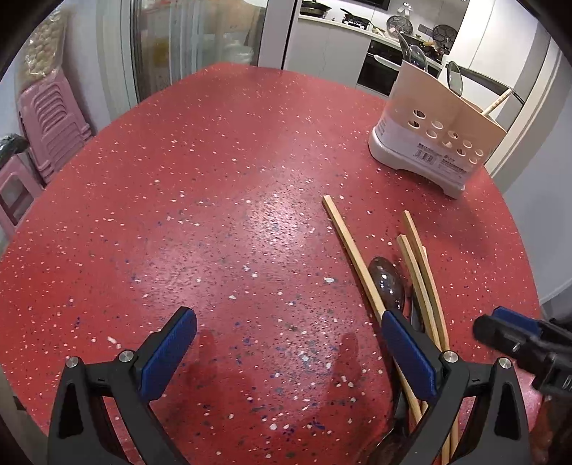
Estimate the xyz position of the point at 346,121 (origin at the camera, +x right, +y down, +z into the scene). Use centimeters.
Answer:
(9.2, -17.3, 30.6)

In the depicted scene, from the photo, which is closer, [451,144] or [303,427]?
[303,427]

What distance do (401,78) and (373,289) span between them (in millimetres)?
221

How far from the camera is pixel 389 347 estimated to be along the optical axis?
92 millimetres

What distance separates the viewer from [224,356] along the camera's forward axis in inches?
4.35

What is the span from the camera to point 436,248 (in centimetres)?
18.5

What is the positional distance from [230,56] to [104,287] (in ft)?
2.567

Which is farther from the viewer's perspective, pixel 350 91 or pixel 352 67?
pixel 352 67

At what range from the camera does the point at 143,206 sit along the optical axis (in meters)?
0.161

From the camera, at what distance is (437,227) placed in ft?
0.668

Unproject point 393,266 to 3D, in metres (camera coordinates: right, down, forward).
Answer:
(0.086, 0.027, 0.162)

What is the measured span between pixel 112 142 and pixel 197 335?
0.274m

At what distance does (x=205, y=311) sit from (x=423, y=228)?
0.210m

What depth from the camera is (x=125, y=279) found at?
12.4 centimetres

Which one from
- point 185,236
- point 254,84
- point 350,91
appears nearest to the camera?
point 185,236

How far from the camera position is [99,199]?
0.159 metres

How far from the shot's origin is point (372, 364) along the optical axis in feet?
0.387

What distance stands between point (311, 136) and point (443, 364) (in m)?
0.263

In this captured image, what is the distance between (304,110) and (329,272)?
0.264m

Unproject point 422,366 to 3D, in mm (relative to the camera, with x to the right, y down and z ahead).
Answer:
(51, 49, 60)

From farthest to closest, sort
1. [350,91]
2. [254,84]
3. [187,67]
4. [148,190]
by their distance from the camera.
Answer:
1. [187,67]
2. [350,91]
3. [254,84]
4. [148,190]

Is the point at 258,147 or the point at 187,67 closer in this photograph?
the point at 258,147

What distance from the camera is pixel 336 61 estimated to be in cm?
142.2
